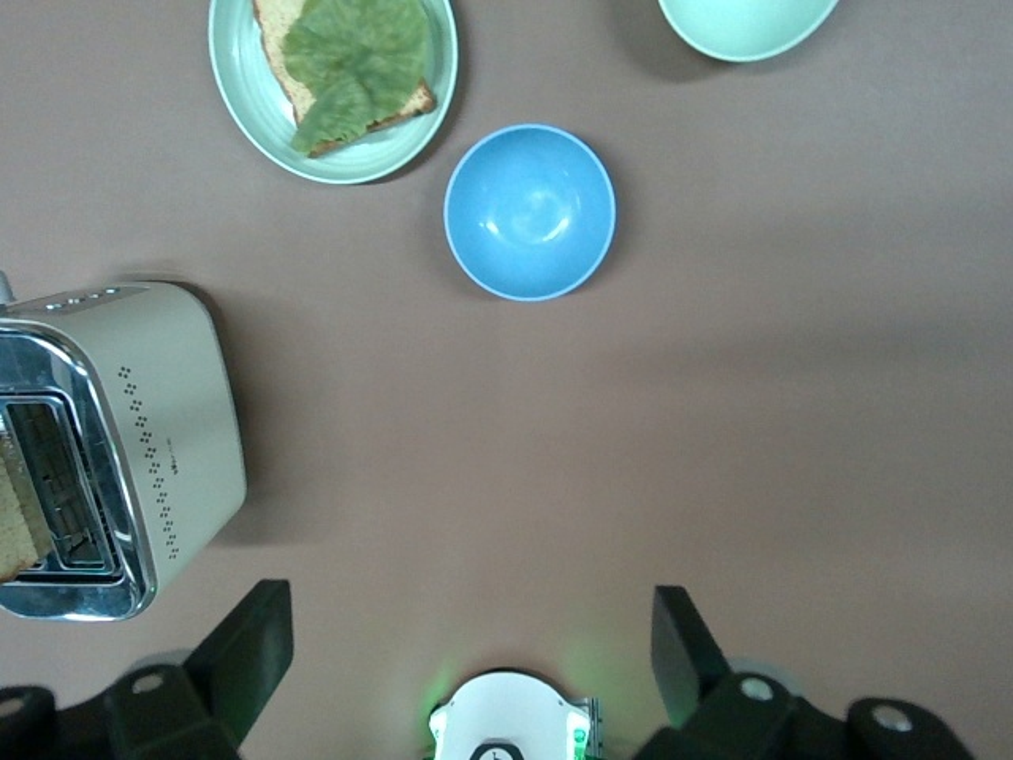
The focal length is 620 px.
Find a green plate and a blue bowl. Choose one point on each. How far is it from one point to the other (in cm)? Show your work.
Green plate: at (255, 98), depth ~ 50.6 cm
Blue bowl: at (529, 206), depth ~ 51.5 cm
Offset in the image plane ~ 24.4 cm
Depth offset = 51.5 - 50.6 = 0.9 cm
Total distance = sqrt(offset in the image plane**2 + depth offset**2) = sqrt(24.4**2 + 0.9**2) = 24.4 cm
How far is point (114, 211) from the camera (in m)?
0.557
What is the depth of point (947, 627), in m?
0.639
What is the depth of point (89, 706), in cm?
10.6
